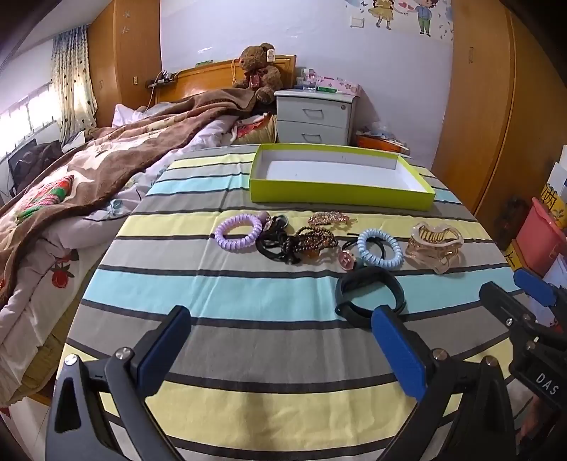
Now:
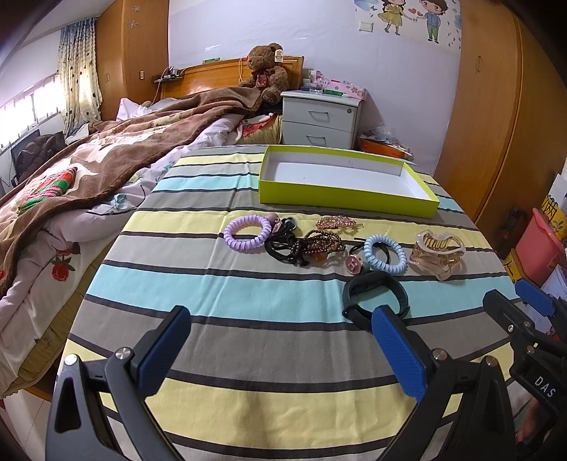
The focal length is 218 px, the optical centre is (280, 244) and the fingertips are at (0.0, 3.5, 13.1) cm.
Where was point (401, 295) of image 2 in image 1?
[397, 290]
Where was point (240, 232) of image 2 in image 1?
[232, 232]
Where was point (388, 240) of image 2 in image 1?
[383, 235]
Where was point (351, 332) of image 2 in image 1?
[345, 330]
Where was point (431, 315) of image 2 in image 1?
[428, 310]
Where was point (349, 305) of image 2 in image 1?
[341, 302]
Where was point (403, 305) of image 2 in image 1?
[400, 301]
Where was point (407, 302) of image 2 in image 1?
[403, 297]
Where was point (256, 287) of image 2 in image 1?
[247, 287]
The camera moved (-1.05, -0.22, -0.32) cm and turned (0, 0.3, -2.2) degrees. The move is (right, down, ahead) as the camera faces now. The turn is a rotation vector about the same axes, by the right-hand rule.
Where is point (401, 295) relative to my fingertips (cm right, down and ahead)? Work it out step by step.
Match in image 1: (397, 290)
Lens distortion: too large to triangulate
Depth: about 18.1 cm
Right of the camera: about 11.6 cm
Down from the camera: about 4.9 cm
Offset = (right, down, depth) - fingertips = (11.6, 4.9, 18.1) - (0.0, 3.5, 13.1) = (11.6, 1.4, 5.0) cm
If I closed now, would that point be between the fingertips? no
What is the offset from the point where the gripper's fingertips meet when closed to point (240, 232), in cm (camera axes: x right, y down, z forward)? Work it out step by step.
Match in image 1: (232, 232)
Lens distortion: small
Corrected for the turn = (232, 232) rotated by (0, -0.3, 2.2) degrees = (231, 230)
Disparity in x = 231 - 240 = -9 px, too small to triangulate
Depth: about 24.8 cm
Right of the camera = (x - centre x) * depth / focal length = (240 - 280) * 24.8 / 218 = -4.6 cm
Down from the camera = (y - centre y) * depth / focal length = (232 - 244) * 24.8 / 218 = -1.4 cm
Offset = (right, down, depth) - fingertips = (-4.6, -1.4, 24.8) - (0.0, 3.5, 13.1) = (-4.6, -4.9, 11.7) cm
If I closed now, would that point be between the fingertips? no
